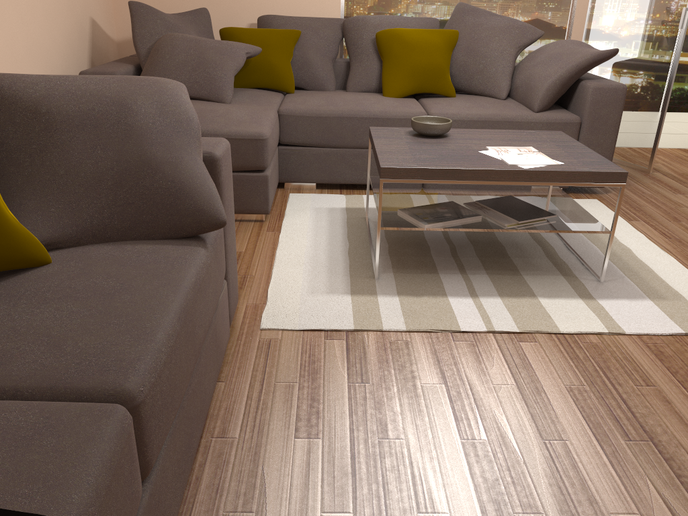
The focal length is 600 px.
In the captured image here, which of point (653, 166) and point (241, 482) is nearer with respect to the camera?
point (241, 482)

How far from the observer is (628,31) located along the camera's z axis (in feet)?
15.5

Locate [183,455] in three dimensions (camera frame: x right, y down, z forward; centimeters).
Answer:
(-41, 51, 153)

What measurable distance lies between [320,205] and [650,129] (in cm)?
280

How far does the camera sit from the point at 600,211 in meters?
3.85

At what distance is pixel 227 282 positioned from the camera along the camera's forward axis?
2.21 metres

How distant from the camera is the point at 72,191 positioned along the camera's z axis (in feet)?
5.54

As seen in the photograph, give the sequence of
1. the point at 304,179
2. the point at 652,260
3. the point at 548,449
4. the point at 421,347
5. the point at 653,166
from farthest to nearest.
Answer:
the point at 653,166
the point at 304,179
the point at 652,260
the point at 421,347
the point at 548,449

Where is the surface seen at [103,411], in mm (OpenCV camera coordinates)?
(-439, 280, 1088)

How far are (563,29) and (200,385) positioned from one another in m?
4.72

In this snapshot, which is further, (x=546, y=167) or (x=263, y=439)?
(x=546, y=167)

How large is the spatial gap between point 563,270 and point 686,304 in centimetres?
56

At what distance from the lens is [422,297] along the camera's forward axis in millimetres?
2690

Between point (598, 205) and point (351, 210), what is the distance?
65.5 inches

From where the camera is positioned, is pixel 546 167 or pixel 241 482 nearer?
pixel 241 482

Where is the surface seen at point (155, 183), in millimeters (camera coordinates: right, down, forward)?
(-566, -223, 1789)

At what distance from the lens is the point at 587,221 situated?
2.90 m

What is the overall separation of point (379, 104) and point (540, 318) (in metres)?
2.07

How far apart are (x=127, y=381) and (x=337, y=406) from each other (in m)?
0.94

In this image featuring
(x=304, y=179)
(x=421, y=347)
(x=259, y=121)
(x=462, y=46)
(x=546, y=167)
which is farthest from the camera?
(x=462, y=46)

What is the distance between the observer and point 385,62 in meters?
4.36

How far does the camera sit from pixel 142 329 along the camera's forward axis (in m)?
1.35

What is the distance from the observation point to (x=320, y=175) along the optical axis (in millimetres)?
4070
